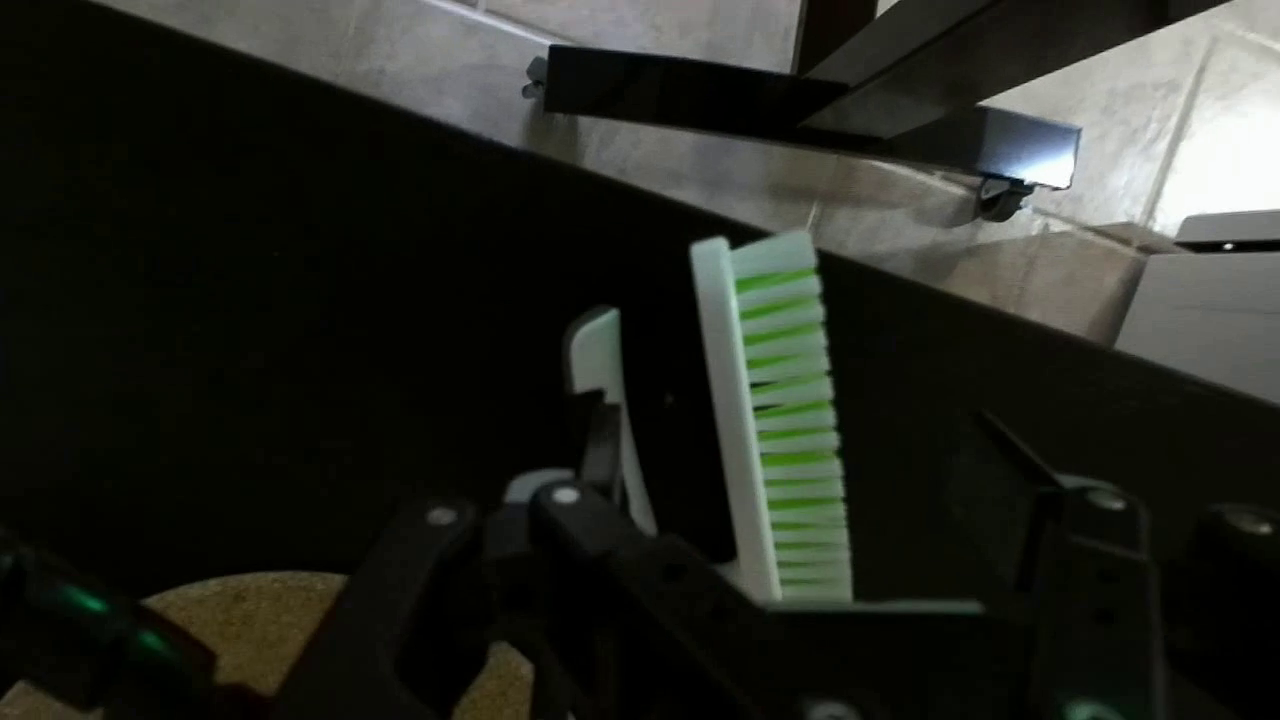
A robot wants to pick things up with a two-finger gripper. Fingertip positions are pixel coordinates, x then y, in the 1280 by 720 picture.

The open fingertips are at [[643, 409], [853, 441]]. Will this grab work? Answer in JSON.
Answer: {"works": true}

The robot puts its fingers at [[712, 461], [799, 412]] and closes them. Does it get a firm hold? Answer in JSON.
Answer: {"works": false, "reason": "too_narrow"}

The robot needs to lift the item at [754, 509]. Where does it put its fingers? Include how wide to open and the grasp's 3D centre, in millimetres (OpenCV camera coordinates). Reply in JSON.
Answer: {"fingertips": [[656, 418], [840, 385]], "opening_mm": 51, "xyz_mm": [28, 10, 199]}

